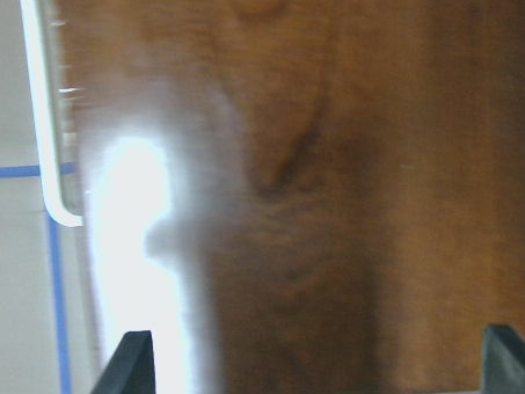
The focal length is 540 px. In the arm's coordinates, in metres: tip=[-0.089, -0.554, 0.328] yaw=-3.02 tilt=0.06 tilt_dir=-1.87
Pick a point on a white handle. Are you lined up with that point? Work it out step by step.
White handle: at (39, 88)
Going straight down, the gripper lands at: (291, 240)
Gap right in the image ≈ -0.151 m
Gap up in the image ≈ 0.087 m
Image right, in the arm's axes = (cos(yaw), sin(yaw)) = (cos(-3.02), sin(-3.02)) = (-0.993, -0.121)
Image up, in the arm's axes = (-sin(yaw), cos(yaw)) = (0.121, -0.993)
Move = gap right × image right + gap up × image up = -0.151 × (-0.993, -0.121) + 0.087 × (0.121, -0.993) = (0.160, -0.068) m
Target = tip + move = (-0.089, -0.554) + (0.160, -0.068) = (0.071, -0.622) m
Distance to move = √(0.160² + (-0.068)²) = 0.174 m
Lined up (within 0.02 m)? 0.174 ≥ 0.02, so no
